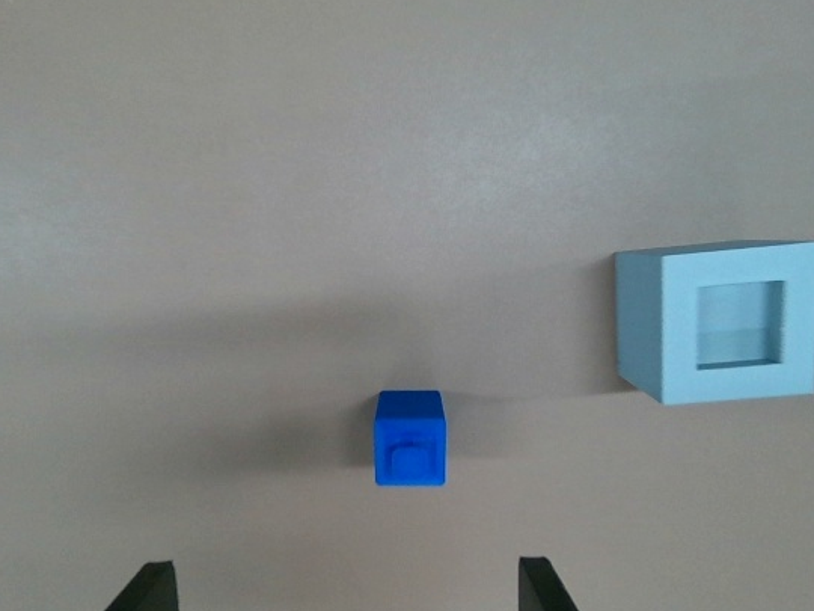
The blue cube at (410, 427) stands 79 mm high.
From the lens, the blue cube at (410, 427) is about 368 mm away.
